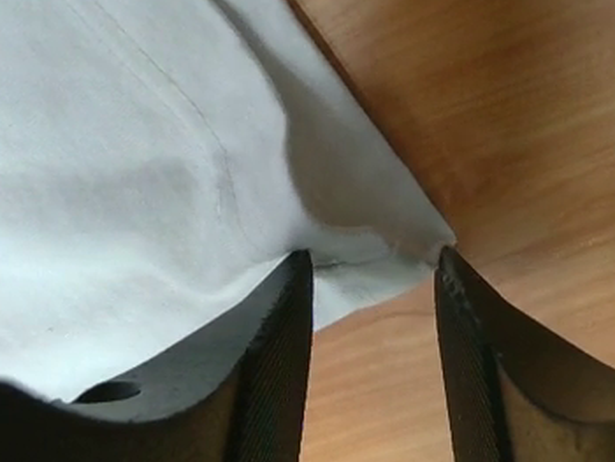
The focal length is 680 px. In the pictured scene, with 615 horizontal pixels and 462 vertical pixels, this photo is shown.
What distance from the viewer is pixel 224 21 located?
127 millimetres

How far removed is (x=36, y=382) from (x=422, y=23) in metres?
0.153

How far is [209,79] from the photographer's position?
0.442 feet

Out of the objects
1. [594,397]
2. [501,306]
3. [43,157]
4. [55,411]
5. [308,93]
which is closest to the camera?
[55,411]

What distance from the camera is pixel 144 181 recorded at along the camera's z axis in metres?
0.155

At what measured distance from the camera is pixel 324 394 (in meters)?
0.183

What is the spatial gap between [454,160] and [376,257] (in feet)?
0.093

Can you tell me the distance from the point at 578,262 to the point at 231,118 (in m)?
0.078

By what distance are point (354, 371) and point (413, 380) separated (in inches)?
0.60

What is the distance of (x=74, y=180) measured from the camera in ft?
0.523

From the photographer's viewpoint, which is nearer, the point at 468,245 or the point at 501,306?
the point at 501,306

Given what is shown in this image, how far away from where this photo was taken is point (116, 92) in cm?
14.3

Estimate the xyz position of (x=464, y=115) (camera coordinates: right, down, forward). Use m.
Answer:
(0.030, -0.022, 0.127)

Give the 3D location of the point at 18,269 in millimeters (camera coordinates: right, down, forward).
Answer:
(-73, 9, 181)

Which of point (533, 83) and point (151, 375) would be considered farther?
point (533, 83)

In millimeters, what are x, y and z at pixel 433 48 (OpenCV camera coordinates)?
(23, -34, 122)

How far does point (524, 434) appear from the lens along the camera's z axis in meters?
0.063

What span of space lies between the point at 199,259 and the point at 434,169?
6.0cm

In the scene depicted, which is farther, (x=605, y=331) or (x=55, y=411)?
(x=605, y=331)

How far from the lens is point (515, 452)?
0.067 metres

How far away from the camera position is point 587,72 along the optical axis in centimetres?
11.6

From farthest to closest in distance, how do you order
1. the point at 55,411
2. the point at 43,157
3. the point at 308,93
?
the point at 43,157 → the point at 308,93 → the point at 55,411

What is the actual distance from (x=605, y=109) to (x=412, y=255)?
0.166 feet
